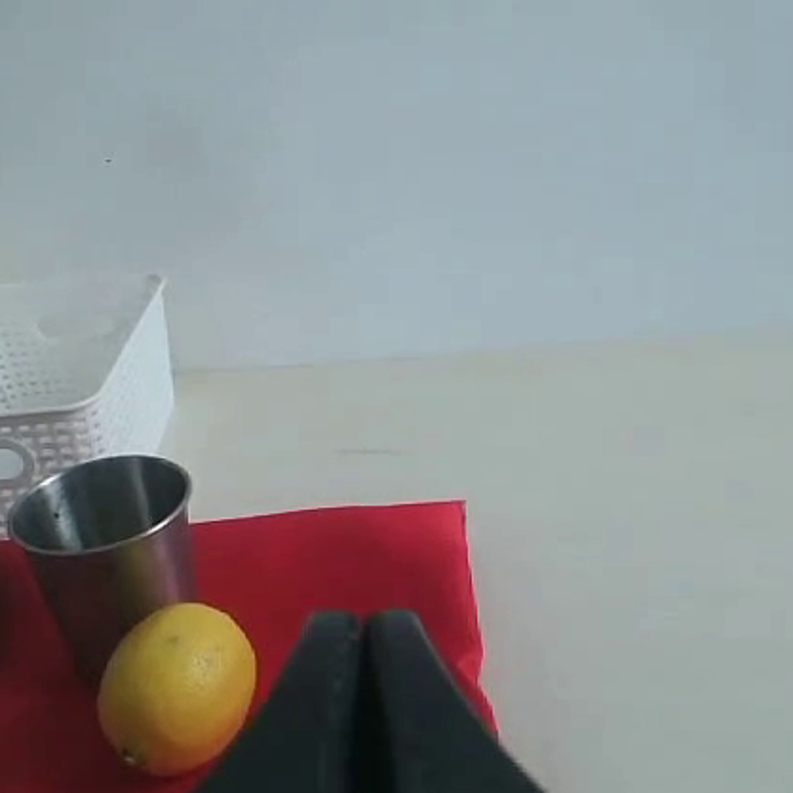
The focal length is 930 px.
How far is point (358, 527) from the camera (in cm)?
45.7
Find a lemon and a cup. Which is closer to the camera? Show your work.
Lemon: at (175, 693), depth ≈ 34.1 cm
Cup: at (103, 527), depth ≈ 44.2 cm
Comparison: 34.1 < 44.2
Closer: lemon
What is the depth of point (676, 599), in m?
0.432
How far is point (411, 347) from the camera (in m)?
0.703
